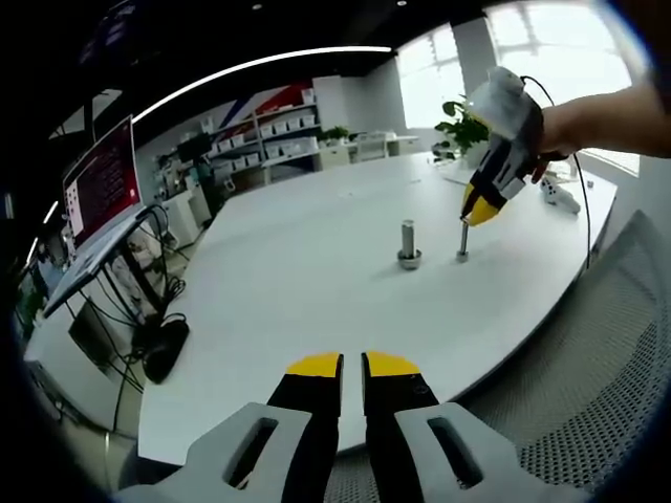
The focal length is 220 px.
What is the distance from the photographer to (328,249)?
1.305ft

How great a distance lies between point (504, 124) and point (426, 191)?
0.451m

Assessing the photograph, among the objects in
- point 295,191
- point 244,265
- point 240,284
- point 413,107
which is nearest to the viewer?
point 240,284

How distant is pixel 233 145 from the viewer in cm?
416.2

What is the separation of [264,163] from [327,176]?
7.765 feet

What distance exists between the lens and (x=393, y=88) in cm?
351.7

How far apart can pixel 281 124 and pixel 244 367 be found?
5.256 meters

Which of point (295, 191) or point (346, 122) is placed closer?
point (295, 191)

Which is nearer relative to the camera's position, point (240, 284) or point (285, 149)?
point (240, 284)

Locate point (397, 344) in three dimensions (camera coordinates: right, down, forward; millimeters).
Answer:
(51, 91, 210)

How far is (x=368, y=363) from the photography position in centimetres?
9.1

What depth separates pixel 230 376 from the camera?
0.197 meters

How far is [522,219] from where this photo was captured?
37.7 centimetres

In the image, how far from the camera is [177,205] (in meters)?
2.535

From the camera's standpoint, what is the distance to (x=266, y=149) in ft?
14.356

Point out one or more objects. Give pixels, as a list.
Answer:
- laptop [100,194]

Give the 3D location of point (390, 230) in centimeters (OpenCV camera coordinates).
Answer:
(8.3, -4.8, 42.3)

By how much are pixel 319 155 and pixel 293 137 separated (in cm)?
225.2
